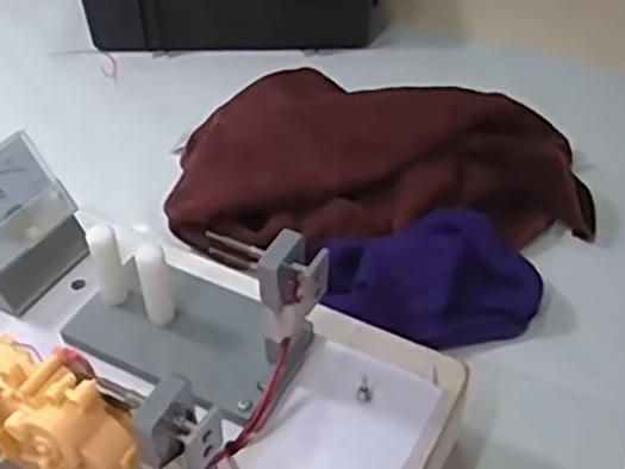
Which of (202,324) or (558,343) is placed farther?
(558,343)

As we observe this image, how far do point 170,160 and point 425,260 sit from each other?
25.8 cm

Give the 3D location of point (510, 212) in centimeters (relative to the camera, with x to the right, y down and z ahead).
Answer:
(14.9, -1.7, 59.0)

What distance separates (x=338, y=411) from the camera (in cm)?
39.4

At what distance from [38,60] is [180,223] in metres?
0.330

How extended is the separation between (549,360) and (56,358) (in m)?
0.324

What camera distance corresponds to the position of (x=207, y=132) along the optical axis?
588 mm

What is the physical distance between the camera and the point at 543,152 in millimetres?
585

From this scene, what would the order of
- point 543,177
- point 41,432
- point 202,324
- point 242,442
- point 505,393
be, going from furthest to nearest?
point 543,177, point 505,393, point 202,324, point 242,442, point 41,432

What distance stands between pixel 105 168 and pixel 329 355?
0.318 metres

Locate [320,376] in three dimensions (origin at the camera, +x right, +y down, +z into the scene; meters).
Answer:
(0.004, 0.075, 0.410)

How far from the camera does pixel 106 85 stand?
737 millimetres

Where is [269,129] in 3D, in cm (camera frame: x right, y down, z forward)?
(-3.2, -7.9, 58.5)

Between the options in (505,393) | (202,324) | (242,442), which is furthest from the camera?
(505,393)

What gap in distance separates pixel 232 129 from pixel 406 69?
241mm

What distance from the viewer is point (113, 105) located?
0.715 metres

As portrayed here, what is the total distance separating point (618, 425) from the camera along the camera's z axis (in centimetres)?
46.6

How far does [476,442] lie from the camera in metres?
0.463

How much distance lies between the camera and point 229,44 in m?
0.776

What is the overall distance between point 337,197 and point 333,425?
8.54 inches

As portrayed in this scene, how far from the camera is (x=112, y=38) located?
30.00 inches

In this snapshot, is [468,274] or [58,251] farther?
[468,274]

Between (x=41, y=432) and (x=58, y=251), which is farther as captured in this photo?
(x=58, y=251)
